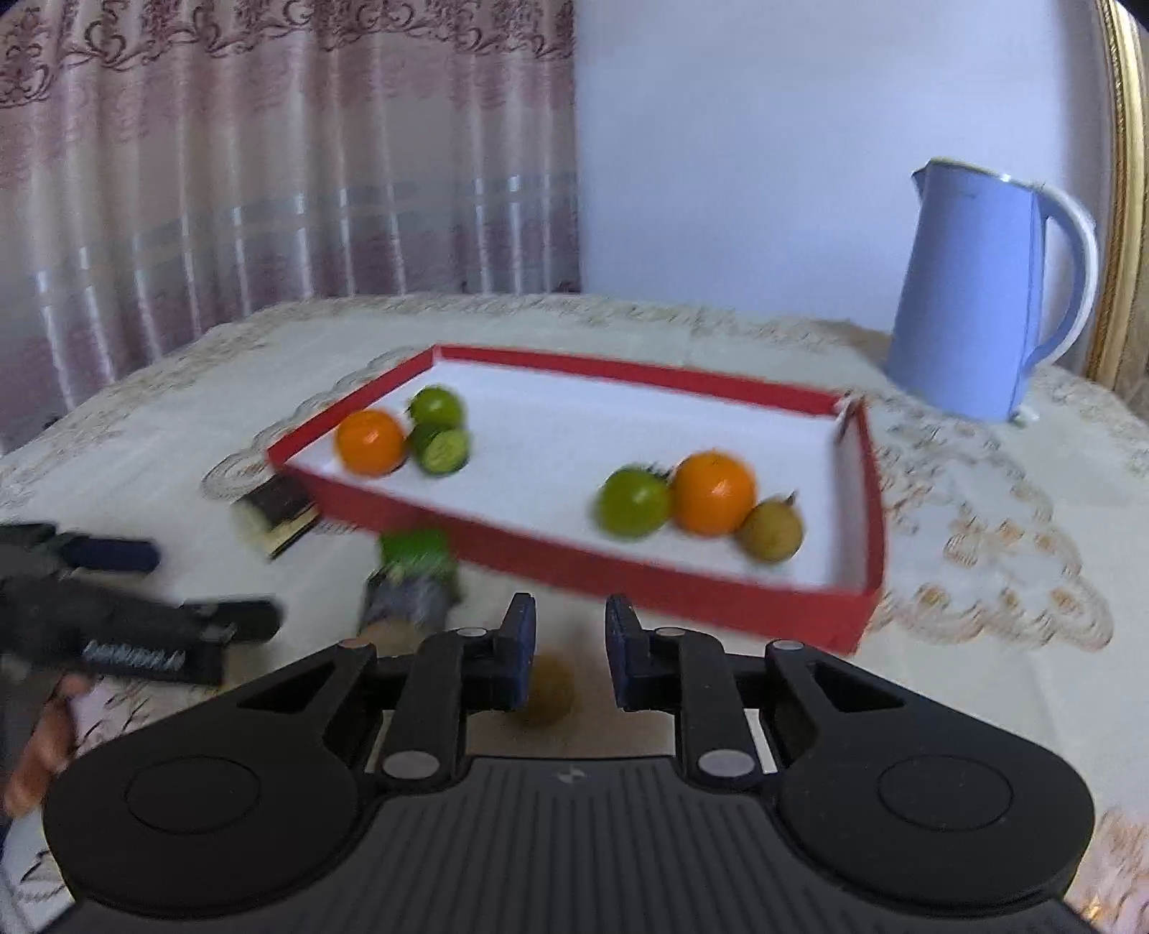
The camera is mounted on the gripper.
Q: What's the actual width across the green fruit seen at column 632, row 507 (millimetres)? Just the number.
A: 34
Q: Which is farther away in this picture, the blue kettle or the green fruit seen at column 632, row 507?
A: blue kettle
